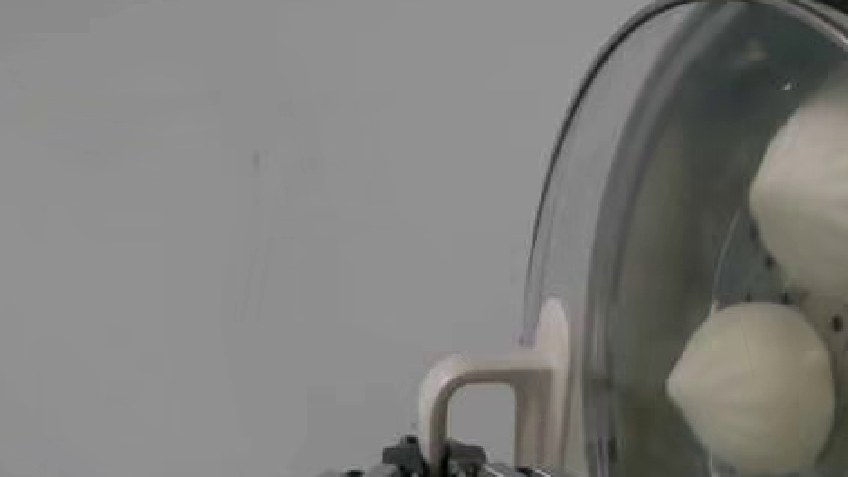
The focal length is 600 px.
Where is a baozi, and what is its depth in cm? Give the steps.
Position in the image: (753, 389)
Endpoints: (703, 446), (817, 333)
Apparent size = √((817 − 703)² + (446 − 333)²) = 161 px
Actual size ≈ 7.0 cm
Depth = focal length × actual size ÷ apparent size = 600 × 7.0 ÷ 161 = 26.1 cm
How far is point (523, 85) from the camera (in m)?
0.492
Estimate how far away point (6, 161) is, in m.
0.509
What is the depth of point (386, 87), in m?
0.496
